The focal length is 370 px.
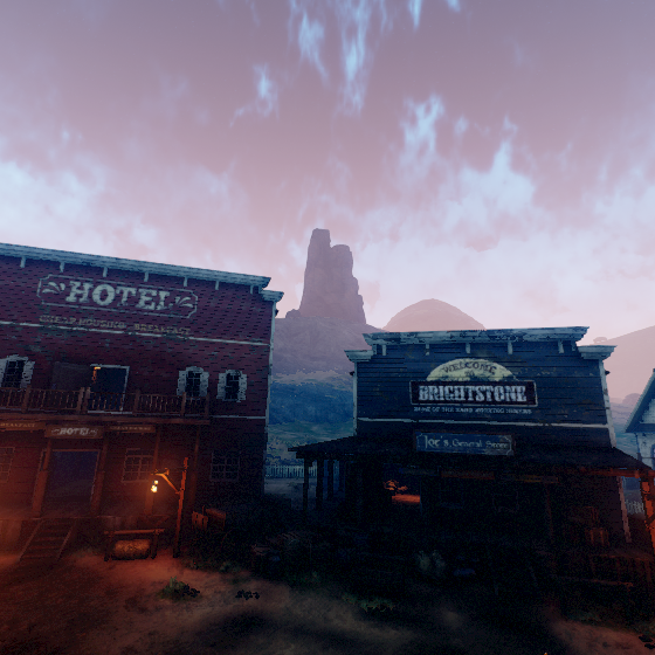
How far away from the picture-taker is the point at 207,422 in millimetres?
16156

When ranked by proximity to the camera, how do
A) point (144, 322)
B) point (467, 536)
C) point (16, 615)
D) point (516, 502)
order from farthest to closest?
1. point (144, 322)
2. point (516, 502)
3. point (467, 536)
4. point (16, 615)

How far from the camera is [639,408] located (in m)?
33.4

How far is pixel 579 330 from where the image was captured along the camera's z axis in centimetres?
1539

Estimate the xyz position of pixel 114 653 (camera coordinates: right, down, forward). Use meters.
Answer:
(-4.50, 6.87, 7.75)

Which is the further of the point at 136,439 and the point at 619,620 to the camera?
the point at 136,439

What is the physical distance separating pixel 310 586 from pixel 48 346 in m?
16.2

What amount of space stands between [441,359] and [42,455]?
1856cm

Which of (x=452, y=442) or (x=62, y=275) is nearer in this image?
(x=452, y=442)

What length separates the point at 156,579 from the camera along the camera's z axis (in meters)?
11.4

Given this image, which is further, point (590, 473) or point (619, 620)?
point (590, 473)

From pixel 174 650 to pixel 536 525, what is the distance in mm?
12909

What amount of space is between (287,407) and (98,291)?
39.9 meters

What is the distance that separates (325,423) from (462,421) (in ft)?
129

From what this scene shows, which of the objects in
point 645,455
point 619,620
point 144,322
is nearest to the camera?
point 619,620

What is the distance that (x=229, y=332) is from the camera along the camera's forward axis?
67.6 feet

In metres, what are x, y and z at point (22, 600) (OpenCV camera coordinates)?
(-8.13, 7.30, 9.79)

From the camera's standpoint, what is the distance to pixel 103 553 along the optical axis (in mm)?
13350

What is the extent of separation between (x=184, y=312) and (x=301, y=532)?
1250 centimetres

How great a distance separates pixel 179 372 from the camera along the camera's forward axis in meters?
19.3

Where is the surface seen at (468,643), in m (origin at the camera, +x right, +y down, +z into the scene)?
(3.24, 7.31, 8.64)

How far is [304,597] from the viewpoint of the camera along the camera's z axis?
1059cm

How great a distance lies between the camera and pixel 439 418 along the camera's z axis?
52.8 ft
